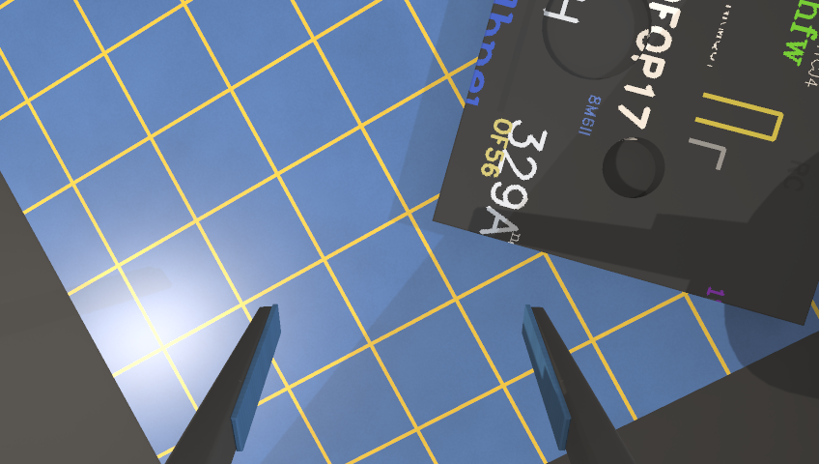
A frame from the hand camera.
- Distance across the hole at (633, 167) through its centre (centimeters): 2.2
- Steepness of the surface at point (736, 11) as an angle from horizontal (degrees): 0
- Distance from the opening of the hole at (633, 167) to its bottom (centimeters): 0.9
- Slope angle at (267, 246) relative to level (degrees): 0
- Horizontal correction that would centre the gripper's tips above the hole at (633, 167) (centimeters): 8.6
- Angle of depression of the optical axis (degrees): 84
